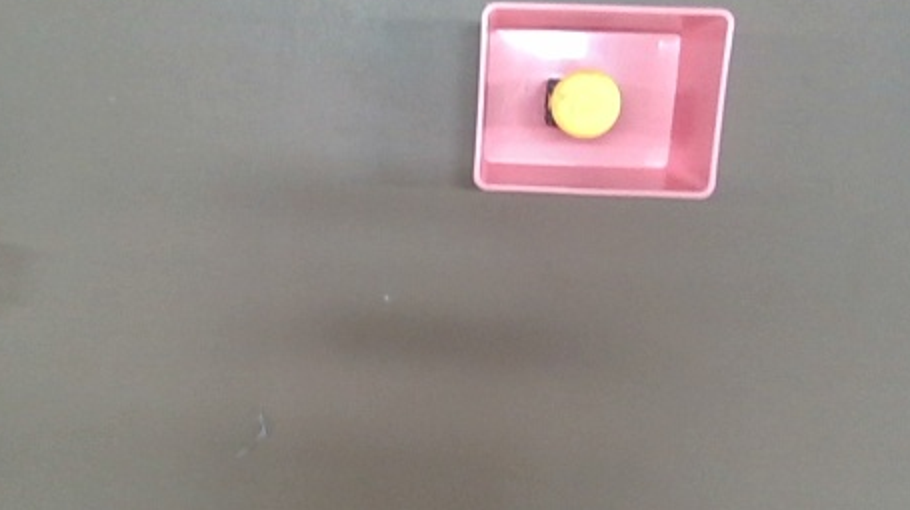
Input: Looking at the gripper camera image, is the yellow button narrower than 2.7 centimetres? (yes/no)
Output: No
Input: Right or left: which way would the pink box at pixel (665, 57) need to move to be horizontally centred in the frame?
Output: left
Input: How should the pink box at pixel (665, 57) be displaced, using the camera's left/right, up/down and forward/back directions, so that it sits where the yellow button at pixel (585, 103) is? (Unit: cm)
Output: 7.1 to the left / 4.5 down / 7.0 back
